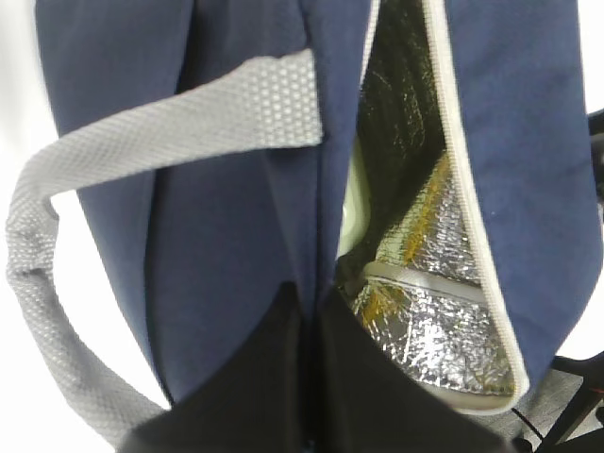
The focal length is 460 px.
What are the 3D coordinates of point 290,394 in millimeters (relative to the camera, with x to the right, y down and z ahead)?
(-2, 27, 70)

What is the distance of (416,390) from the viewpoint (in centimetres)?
7.2

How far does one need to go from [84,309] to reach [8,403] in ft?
0.210

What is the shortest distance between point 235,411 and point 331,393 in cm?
1.7

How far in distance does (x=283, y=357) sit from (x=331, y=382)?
0.40 inches

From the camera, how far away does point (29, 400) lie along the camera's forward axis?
0.779 ft

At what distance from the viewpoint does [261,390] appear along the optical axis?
70 mm

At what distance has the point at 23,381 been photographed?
0.769ft

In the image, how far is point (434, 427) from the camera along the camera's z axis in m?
0.060

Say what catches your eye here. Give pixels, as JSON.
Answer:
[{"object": "lunch bag", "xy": [226, 236]}]

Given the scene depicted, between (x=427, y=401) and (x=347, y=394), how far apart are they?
12 mm

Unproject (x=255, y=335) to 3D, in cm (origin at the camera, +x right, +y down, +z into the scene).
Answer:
(-0.9, 2.4, 8.9)

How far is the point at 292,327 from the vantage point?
0.093m

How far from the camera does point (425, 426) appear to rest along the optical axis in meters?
0.061

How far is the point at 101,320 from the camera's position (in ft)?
0.744
